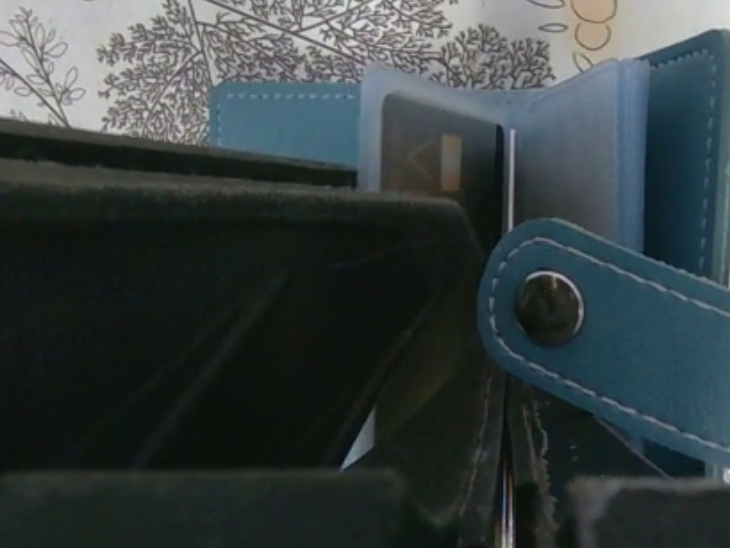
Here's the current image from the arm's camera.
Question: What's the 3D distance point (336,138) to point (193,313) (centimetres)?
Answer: 9.9 centimetres

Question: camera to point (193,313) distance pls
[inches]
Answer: 3.6 inches

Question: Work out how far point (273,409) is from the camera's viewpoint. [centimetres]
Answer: 10.1 centimetres

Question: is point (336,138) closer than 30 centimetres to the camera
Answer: yes

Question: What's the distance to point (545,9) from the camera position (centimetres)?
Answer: 17.7 centimetres

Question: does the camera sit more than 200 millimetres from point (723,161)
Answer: no

